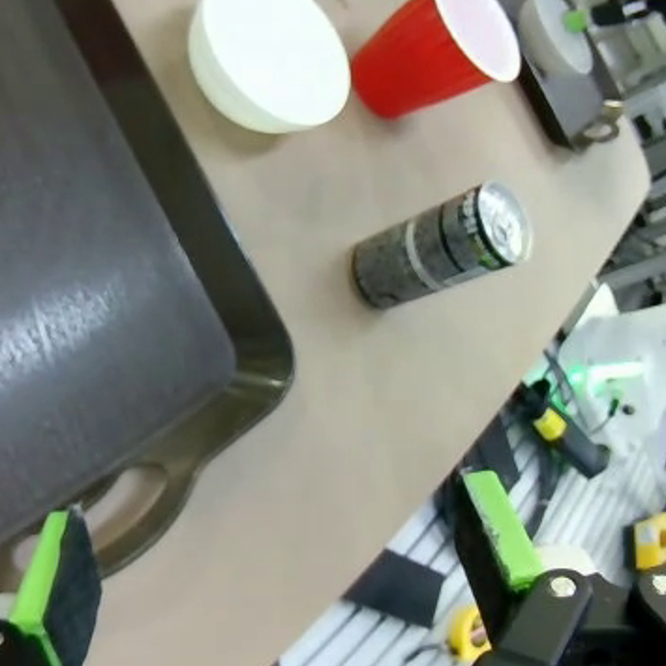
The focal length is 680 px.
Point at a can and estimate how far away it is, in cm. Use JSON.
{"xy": [473, 235], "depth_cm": 36.7}
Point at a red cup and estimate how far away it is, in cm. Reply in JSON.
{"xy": [449, 42], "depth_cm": 43.3}
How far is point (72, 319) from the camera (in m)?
0.32
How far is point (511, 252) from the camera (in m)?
0.37
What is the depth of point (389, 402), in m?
0.44
